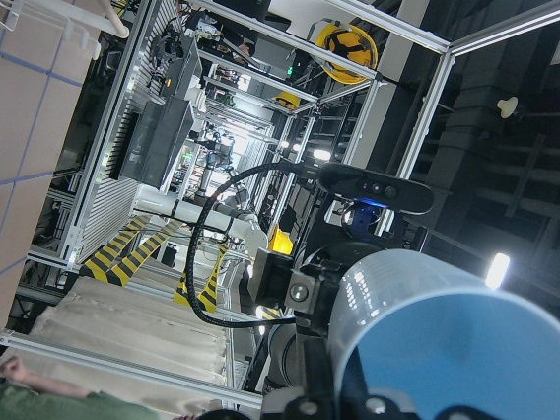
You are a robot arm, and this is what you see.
Depth comparison of the surface at <13, 26> and the surface at <425, 414>: the farther is the surface at <13, 26>.
The estimated distance from the surface at <125, 57> to the surface at <446, 77> is 45.1 inches.
Straight-line distance, the surface at <480, 358> to the surface at <547, 319>: 1.7 inches.
Given the surface at <480, 358> and the surface at <446, 77>, the farther one from the lens is the surface at <446, 77>.
The surface at <547, 319> appears at a camera distance of 5.2 inches.
Straight-line distance, the surface at <13, 26> to the surface at <372, 336>: 31.8 inches.
Measured from the camera, the farther of the surface at <372, 336> and the surface at <125, 57> is the surface at <125, 57>.
